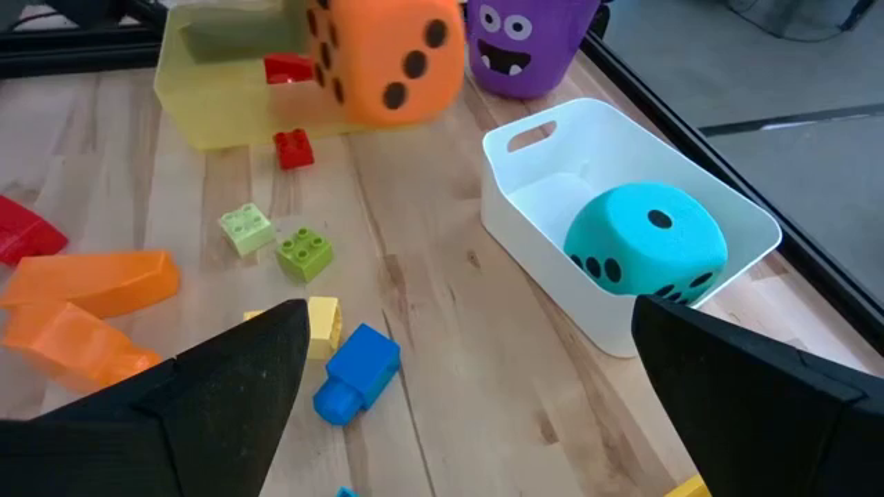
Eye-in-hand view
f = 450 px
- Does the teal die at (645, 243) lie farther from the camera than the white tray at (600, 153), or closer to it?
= closer
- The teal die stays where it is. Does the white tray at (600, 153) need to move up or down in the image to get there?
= down
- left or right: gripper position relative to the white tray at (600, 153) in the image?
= left
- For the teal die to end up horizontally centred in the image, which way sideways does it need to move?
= left
